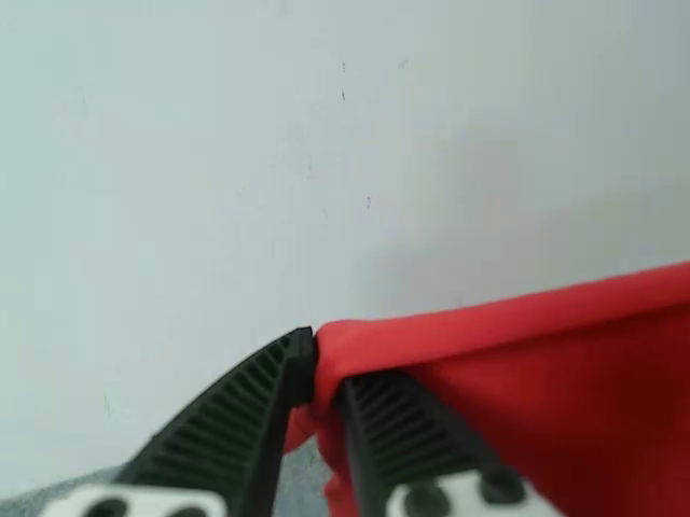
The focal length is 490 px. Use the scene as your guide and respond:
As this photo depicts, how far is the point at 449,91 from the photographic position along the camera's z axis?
0.704 feet

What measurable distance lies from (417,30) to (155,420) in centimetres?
27.2

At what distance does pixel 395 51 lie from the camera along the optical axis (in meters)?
0.20

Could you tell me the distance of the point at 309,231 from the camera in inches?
9.68

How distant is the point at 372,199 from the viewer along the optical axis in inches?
9.44

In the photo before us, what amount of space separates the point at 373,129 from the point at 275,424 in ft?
0.50

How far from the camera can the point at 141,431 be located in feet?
1.04

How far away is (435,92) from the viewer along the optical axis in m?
0.21

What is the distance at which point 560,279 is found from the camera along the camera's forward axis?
0.928ft

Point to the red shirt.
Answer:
(518, 366)

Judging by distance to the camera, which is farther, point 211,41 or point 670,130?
point 670,130

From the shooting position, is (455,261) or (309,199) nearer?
(309,199)

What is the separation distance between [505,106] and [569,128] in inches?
1.41

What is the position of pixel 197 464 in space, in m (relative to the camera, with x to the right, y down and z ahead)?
(-0.025, 0.035, 0.084)

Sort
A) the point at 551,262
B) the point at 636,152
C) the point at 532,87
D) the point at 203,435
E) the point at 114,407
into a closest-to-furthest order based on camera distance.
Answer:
1. the point at 203,435
2. the point at 532,87
3. the point at 636,152
4. the point at 551,262
5. the point at 114,407

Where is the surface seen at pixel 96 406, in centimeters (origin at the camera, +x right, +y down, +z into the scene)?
(-15.1, 9.0, 30.0)

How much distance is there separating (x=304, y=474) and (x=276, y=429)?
200 millimetres

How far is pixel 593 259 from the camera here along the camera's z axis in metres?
0.28
